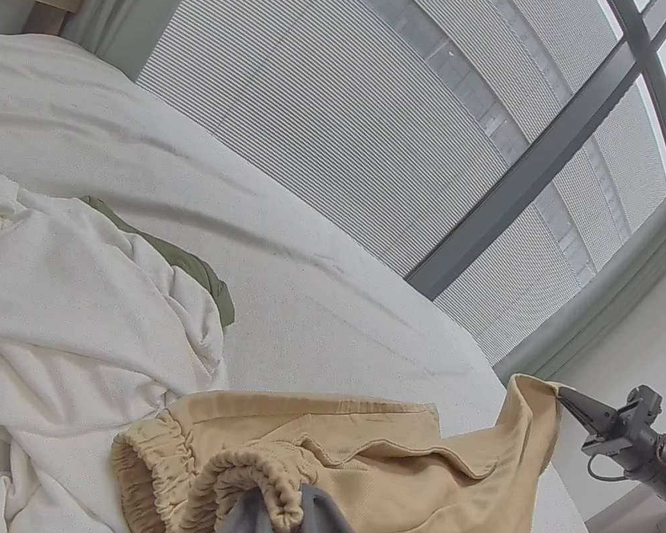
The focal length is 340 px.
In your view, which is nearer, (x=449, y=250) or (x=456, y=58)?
(x=456, y=58)

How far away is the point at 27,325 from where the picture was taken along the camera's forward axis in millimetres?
109

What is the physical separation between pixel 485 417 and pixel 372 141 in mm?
941

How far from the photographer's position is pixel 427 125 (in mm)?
1227

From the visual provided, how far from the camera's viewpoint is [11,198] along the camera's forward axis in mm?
154

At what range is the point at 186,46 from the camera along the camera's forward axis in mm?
902

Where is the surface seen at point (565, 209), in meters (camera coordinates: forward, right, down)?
(1.402, 1.033, -0.273)

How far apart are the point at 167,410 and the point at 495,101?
4.894 ft

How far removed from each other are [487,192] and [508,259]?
0.302 meters

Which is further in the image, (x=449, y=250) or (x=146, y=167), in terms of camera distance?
(x=449, y=250)

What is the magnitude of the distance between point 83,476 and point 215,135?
1119 millimetres

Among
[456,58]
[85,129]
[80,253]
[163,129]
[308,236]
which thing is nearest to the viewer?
[80,253]

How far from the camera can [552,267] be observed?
153.7 cm

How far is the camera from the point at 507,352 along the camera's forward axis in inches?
67.88

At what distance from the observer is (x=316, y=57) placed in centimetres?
102.7

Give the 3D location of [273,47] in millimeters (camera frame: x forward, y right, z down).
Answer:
(979, -164, -688)

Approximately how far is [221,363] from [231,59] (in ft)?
3.413

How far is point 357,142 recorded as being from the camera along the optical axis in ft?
3.911

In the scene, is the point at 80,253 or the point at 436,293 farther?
the point at 436,293

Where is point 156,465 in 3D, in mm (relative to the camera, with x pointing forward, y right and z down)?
(97, -61, 69)

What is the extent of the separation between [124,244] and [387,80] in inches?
44.71

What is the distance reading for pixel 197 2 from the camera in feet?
2.803

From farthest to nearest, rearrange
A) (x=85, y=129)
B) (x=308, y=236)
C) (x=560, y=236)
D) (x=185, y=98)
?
(x=560, y=236), (x=185, y=98), (x=308, y=236), (x=85, y=129)
